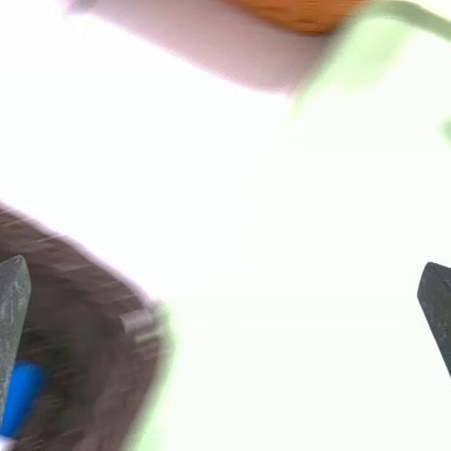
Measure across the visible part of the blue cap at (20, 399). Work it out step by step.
Physical size ≈ 4.1 cm
Edges: (7, 440), (32, 364)
Size in the image = sqrt((32 - 7)^2 + (440 - 364)^2) = 80 px
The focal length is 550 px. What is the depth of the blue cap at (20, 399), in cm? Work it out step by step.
Depth = focal length * physical size / size in the image = 550 * 4.1 / 80 = 28.2 cm
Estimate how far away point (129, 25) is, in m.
0.383
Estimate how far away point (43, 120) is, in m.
0.363
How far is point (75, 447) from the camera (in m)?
0.203
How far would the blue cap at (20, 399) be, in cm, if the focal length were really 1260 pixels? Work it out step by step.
Depth = focal length * physical size / size in the image = 1260 * 4.1 / 80 = 64.6 cm
